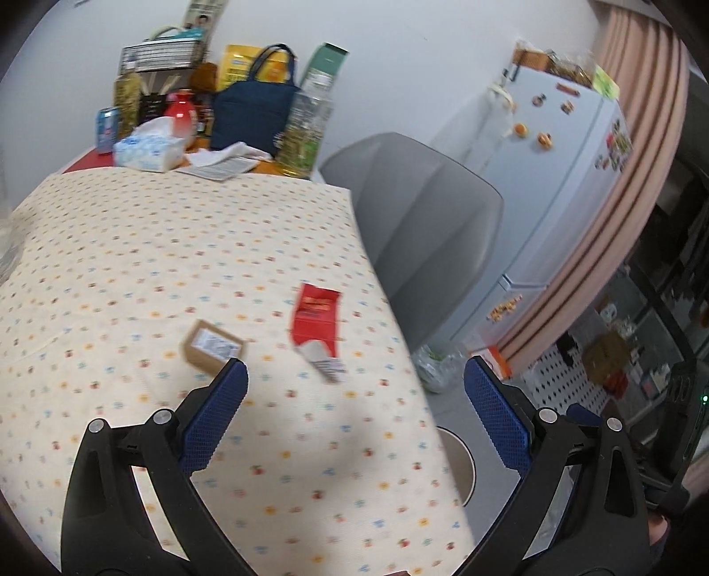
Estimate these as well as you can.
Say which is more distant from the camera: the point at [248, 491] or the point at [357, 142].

point at [357, 142]

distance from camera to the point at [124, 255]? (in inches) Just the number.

9

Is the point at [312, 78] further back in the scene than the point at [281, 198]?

yes

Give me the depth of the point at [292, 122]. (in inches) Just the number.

19

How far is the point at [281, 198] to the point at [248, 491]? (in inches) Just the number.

17

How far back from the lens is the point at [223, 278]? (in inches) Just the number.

11

